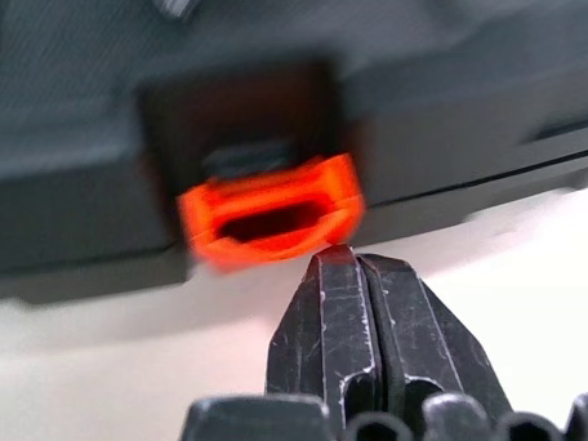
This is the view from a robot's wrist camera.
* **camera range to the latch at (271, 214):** 9.2 cm.
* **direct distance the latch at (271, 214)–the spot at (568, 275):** 7.8 cm.
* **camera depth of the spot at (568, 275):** 12.0 cm.
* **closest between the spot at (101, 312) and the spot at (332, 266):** The spot at (332, 266).
